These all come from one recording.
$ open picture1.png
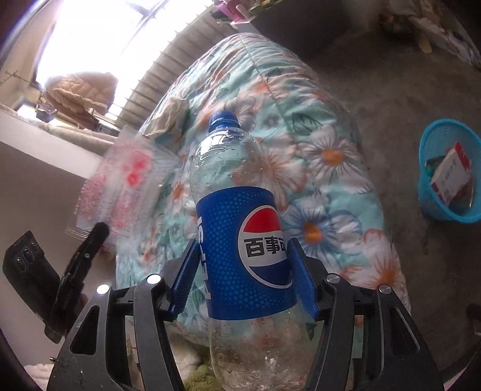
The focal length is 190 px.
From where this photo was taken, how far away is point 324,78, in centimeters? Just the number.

71

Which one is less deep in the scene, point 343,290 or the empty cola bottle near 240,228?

point 343,290

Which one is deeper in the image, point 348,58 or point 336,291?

point 348,58

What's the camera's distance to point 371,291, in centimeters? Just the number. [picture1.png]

7

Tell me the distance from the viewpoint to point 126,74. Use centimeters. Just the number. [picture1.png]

150

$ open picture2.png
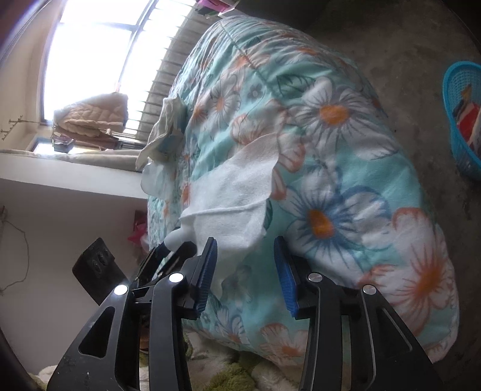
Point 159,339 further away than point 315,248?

No

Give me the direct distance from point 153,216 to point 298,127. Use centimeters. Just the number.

42

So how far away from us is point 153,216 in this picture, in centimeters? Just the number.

42

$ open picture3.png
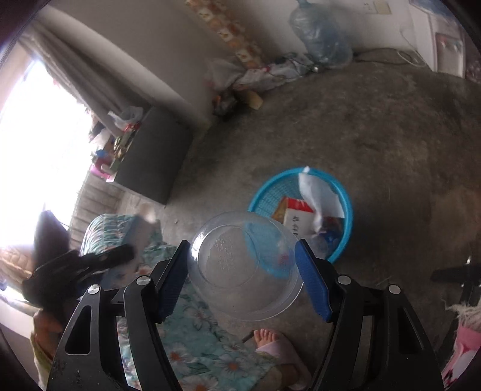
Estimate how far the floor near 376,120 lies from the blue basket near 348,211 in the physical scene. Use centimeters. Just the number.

50

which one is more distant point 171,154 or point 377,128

point 171,154

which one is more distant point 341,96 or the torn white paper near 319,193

point 341,96

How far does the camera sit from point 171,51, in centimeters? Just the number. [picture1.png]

149

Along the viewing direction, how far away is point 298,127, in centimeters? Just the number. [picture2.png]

9

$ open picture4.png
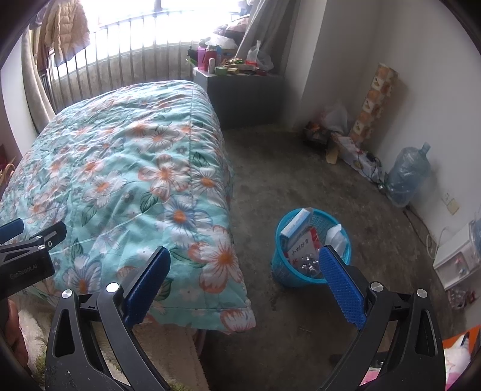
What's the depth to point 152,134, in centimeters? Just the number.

28

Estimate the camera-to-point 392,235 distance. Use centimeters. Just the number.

83

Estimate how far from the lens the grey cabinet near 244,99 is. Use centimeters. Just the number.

112

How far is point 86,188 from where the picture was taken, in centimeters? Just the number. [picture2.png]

101

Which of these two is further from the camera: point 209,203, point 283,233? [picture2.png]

point 209,203

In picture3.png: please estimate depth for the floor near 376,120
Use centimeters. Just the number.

55

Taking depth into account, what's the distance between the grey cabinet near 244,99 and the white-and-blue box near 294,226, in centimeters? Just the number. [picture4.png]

96

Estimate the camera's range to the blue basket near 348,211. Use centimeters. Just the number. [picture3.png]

33

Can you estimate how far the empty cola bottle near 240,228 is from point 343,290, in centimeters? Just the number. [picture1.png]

6

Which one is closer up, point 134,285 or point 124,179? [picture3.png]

point 134,285

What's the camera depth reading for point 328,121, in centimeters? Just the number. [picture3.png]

69

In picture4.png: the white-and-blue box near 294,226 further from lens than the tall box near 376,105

No

